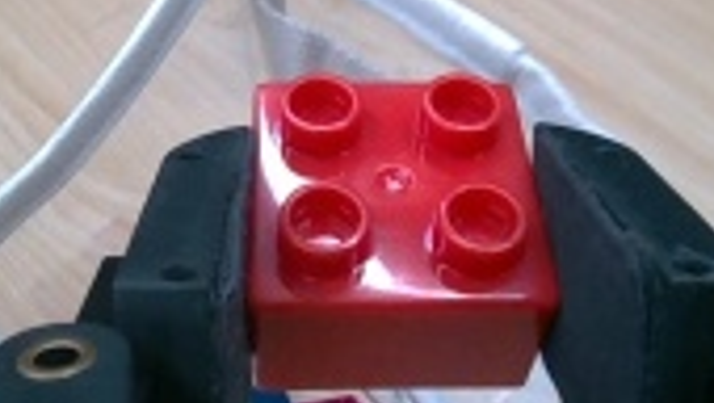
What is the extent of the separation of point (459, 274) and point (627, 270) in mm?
21

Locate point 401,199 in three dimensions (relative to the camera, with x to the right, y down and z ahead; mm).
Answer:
(5, 0, 102)

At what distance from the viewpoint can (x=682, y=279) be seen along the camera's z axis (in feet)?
0.236

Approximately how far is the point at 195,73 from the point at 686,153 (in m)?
0.240

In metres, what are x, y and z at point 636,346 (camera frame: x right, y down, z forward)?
(0.022, 0.012, 0.076)

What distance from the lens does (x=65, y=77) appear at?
1.516 ft

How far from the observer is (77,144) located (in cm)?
16.9

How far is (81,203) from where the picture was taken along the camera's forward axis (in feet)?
1.354

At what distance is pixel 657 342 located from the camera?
74 mm

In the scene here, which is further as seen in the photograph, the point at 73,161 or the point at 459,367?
the point at 73,161

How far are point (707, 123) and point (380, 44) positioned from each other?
6.44 inches

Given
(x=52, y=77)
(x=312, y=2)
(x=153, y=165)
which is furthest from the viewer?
(x=312, y=2)

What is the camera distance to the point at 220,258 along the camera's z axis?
77 millimetres

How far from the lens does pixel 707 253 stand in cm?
7.6

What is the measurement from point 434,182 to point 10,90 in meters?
0.403

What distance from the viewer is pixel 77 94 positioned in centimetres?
45.5

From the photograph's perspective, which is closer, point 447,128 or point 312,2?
point 447,128

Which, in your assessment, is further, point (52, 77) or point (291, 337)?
point (52, 77)

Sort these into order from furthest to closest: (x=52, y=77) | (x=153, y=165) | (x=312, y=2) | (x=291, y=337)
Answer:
(x=312, y=2) → (x=52, y=77) → (x=153, y=165) → (x=291, y=337)

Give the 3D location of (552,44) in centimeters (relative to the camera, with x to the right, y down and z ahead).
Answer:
(9.9, -8.1, 46.8)

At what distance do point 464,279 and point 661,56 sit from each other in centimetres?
40.1

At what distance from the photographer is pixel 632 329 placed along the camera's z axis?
77mm

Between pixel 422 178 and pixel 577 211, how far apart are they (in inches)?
0.85
